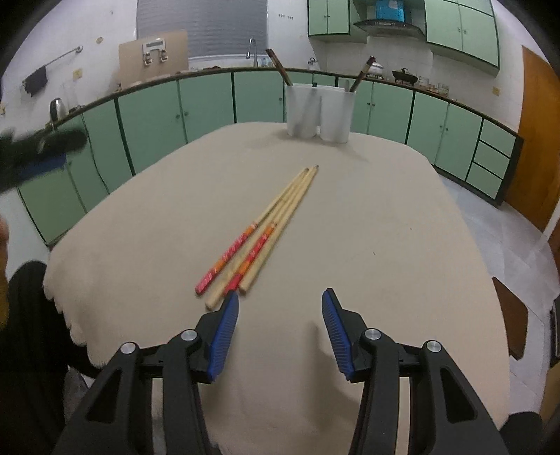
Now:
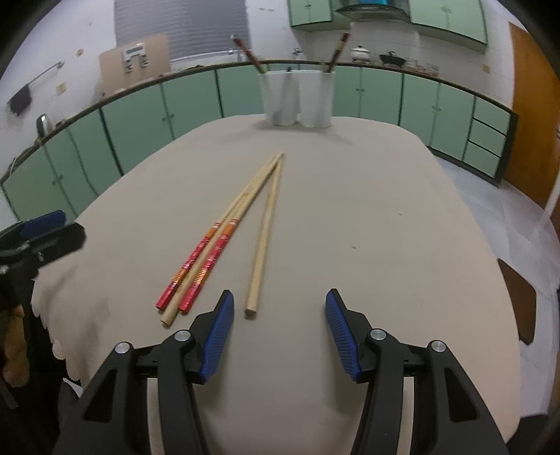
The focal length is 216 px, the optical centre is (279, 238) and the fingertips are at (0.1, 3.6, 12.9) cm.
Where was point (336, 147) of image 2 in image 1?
[353, 163]
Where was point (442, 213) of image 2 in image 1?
[447, 231]
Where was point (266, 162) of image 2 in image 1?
[297, 174]
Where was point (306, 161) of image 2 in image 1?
[329, 175]
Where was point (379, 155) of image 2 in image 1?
[394, 175]
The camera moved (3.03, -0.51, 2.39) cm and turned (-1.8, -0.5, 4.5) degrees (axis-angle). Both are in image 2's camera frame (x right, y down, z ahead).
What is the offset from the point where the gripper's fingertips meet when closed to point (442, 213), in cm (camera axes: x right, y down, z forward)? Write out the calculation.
In image 1: (447, 231)
Lens distortion: too large to triangulate
Depth ≈ 18.0 cm
Right of the camera ≈ 17.4 cm
Down from the camera ≈ -2.6 cm
Offset = (right, down, depth) - fingertips = (17.4, -2.6, 18.0) - (0.1, 3.6, 12.9) = (17.3, -6.2, 5.1) cm
Is that point where the fingertips would close? no
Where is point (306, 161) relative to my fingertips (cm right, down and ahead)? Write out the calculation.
In image 1: (329, 175)
Lens distortion: small
With the camera's turn undone = (329, 175) rotated by (1.8, 0.5, -4.5) degrees = (326, 164)
Parallax in x = 326 - 306 = 20 px
Pixels from centre = 326 - 279 = 47 px
Depth = (focal length × move right - pixels from centre × move ahead) / parallax = (216 × 3.03 - 47 × 2.39) / 20 = (654.48 - 112.33) / 20 = 542.15 / 20 = 27.1 cm
Right of the camera ≈ 3.5 cm
Down from the camera ≈ -10.1 cm
Offset = (right, down, depth) - fingertips = (3.5, -10.1, 27.1) - (0.1, 3.6, 12.9) = (3.4, -13.7, 14.2) cm
Is that point where the fingertips would close? no
